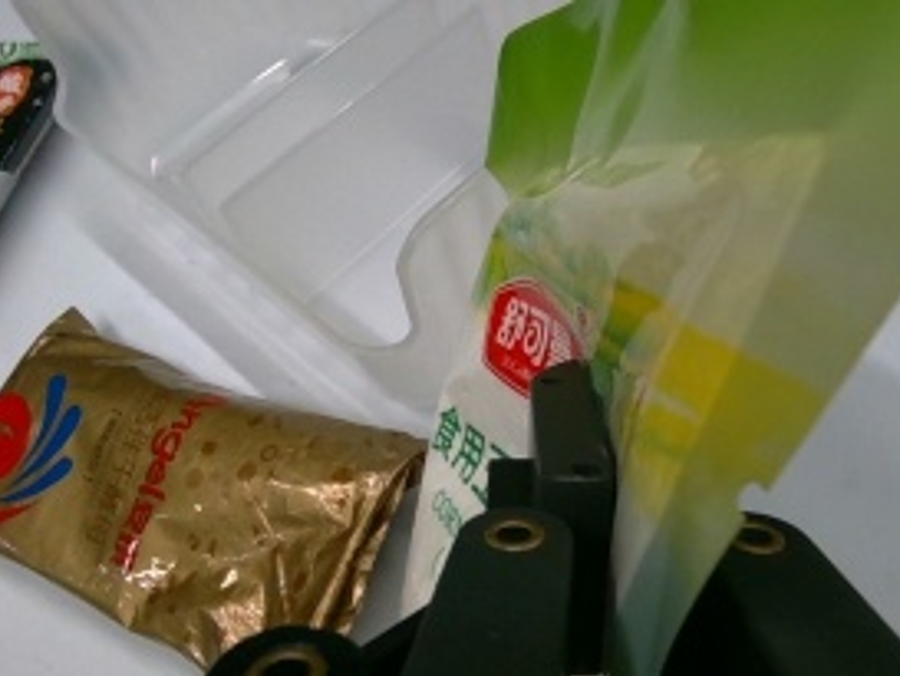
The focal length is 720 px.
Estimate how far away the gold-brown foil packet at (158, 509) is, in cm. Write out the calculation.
Physical size ~ 7.6 cm
Edges: (113, 613), (212, 387)
Size in the image = sqrt((212 - 113)**2 + (613 - 387)**2) = 247 px
Distance from the camera = focal length * physical size / size in the image = 720 * 7.6 / 247 = 22.2 cm
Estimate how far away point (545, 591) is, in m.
0.07
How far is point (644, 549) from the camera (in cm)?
7.3
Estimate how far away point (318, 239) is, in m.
0.27
